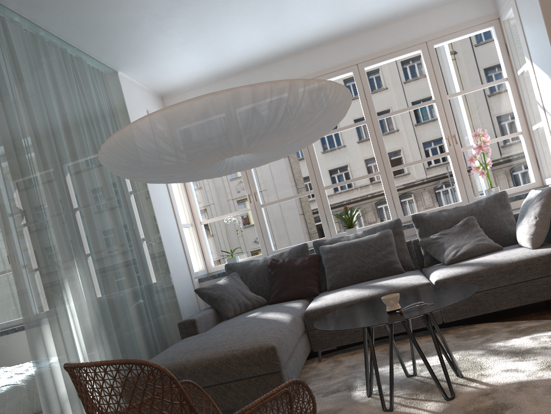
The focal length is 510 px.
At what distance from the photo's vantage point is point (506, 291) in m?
3.43

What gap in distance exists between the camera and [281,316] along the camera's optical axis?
11.6 feet

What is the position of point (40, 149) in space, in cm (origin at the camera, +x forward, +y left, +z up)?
(317, 144, 35)

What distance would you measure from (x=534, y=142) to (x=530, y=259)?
1.83m

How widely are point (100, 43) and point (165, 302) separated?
211 centimetres

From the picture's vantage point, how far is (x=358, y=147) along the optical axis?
2352 inches

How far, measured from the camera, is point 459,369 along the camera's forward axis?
2.57 m

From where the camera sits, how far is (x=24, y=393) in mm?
2435

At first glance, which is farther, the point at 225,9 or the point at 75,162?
the point at 225,9

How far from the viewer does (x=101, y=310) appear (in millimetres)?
3283

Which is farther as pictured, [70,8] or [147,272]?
[147,272]

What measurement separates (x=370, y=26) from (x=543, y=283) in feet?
9.93

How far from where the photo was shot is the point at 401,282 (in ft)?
12.2

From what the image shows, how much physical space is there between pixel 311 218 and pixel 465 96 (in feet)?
70.3

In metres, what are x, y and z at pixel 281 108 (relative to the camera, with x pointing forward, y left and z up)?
(2.41, -0.03, 0.46)

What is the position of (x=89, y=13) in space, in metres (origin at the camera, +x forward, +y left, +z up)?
(3.60, 1.27, 1.32)

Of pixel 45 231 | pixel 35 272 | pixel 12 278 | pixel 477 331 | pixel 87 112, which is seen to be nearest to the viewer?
pixel 12 278

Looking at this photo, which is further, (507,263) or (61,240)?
(507,263)

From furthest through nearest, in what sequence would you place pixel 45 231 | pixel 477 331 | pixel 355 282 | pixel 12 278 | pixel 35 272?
1. pixel 355 282
2. pixel 477 331
3. pixel 45 231
4. pixel 35 272
5. pixel 12 278

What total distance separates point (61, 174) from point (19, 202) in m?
0.51

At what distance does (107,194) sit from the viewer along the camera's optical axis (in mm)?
3810

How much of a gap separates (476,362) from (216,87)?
3.85 metres

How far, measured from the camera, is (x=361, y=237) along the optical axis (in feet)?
14.9
